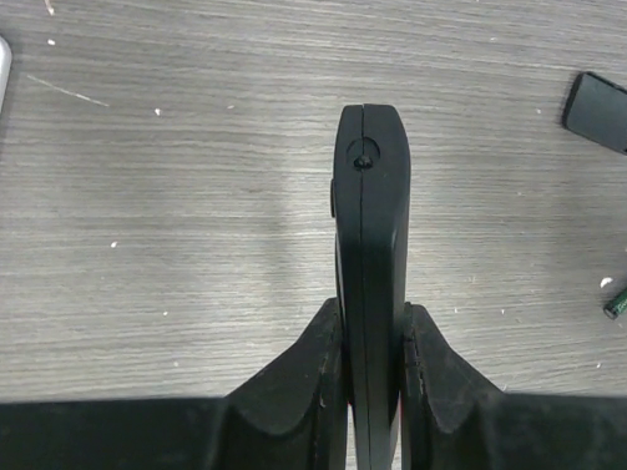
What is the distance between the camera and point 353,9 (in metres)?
0.298

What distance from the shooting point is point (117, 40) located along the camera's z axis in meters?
0.281

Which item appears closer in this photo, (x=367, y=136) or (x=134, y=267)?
(x=367, y=136)

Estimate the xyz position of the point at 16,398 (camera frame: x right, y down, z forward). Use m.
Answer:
(-0.154, 0.086, 0.300)

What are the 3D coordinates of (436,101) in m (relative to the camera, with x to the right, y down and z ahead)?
(0.074, -0.079, 0.315)

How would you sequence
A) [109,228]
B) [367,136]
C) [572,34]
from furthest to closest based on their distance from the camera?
[572,34], [109,228], [367,136]

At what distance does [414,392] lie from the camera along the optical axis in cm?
8.2

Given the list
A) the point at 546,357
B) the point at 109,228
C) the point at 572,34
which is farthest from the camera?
the point at 546,357

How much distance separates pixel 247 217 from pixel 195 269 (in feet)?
0.133

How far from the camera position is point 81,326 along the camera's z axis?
30.0cm

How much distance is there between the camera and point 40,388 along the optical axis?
302mm

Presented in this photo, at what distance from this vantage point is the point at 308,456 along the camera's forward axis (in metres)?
0.061

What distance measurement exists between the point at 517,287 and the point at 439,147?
4.30 inches

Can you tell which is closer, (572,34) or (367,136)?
(367,136)

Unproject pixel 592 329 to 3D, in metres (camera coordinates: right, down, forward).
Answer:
(0.200, 0.068, 0.362)

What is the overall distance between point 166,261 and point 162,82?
0.305ft

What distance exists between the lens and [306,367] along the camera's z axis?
0.310 feet

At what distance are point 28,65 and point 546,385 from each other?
0.364m

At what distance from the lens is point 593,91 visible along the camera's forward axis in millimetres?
329

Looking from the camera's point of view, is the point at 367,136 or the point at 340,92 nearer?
the point at 367,136

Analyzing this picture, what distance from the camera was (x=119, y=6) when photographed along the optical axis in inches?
10.99

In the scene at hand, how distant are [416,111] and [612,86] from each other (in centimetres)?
13.7

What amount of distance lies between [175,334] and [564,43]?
0.962ft
